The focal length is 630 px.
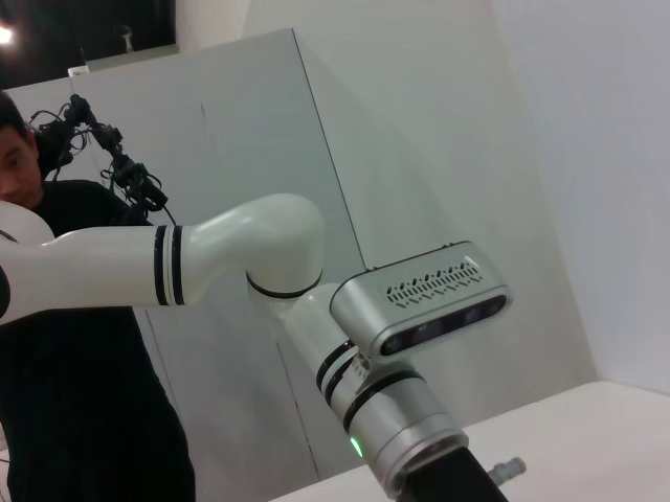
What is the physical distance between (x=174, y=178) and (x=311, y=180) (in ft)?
1.441

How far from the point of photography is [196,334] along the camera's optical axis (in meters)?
1.964

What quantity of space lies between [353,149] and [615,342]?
1.262 m

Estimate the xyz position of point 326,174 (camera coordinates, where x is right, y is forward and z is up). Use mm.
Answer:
(-52, 2119, 267)

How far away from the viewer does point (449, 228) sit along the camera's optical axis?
154.3 cm

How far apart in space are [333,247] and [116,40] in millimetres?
4019

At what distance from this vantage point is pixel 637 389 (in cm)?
81.5

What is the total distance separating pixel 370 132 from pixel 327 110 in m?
0.325

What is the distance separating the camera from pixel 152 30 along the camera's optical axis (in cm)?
537.5

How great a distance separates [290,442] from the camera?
80.40 inches

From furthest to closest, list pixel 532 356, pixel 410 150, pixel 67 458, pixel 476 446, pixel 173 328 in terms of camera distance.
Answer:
pixel 173 328
pixel 410 150
pixel 532 356
pixel 67 458
pixel 476 446

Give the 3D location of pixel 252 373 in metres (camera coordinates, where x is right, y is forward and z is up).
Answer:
(-0.281, 2.009, -0.381)

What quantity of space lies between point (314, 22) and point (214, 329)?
1002 millimetres

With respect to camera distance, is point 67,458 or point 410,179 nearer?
point 67,458

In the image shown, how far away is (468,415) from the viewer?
1.755 m

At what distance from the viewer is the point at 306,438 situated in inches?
81.06

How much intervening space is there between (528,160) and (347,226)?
1.025 metres

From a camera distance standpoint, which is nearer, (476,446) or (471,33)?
(476,446)

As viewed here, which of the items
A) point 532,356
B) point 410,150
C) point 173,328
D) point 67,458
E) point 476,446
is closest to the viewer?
point 476,446

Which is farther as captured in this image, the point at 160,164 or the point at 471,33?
the point at 160,164

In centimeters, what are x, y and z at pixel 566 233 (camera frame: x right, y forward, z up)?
(30.7, 86.9, 2.7)

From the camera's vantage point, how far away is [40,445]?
114.9 cm

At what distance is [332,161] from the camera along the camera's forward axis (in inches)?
84.24
